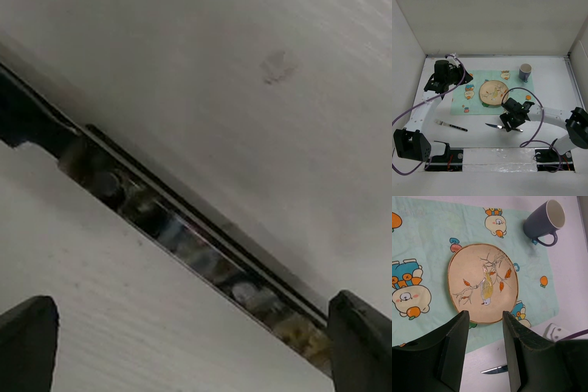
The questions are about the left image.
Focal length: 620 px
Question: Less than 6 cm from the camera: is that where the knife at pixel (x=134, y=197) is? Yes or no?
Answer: no

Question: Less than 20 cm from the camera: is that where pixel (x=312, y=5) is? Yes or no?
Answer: yes

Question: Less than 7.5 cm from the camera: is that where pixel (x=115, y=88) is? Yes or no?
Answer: no

